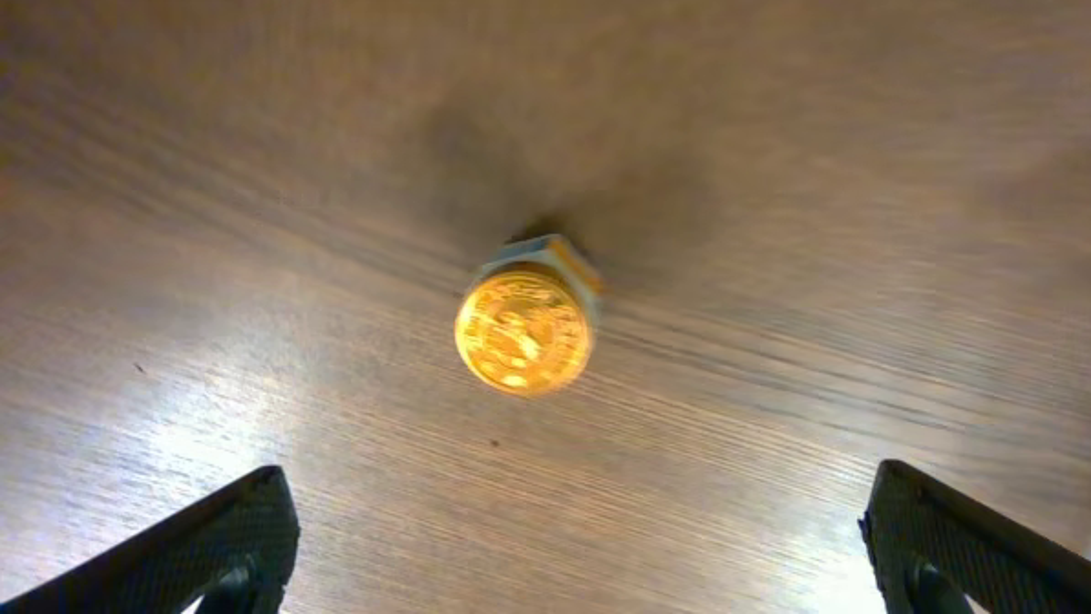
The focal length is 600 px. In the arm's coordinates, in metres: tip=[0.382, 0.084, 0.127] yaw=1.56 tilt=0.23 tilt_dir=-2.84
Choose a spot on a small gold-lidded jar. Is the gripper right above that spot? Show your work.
Small gold-lidded jar: at (525, 324)
Spot straight below the gripper: (610, 295)
Gap right in the image ~ -0.023 m
Gap up in the image ~ 0.003 m
Image right, in the arm's axes = (cos(yaw), sin(yaw)) = (cos(1.56), sin(1.56)) = (0.011, 1.000)
Image up, in the arm's axes = (-sin(yaw), cos(yaw)) = (-1.000, 0.011)
Move = gap right * image right + gap up * image up = -0.023 * (0.011, 1.000) + 0.003 * (-1.000, 0.011) = (-0.003, -0.023) m
New position = tip + move = (0.382, 0.084) + (-0.003, -0.023) = (0.379, 0.061) m
Length of the move = sqrt((-0.003)**2 + (-0.023)**2) = 0.023 m
Lined up (within 0.02 m)? 0.023 >= 0.02, so no
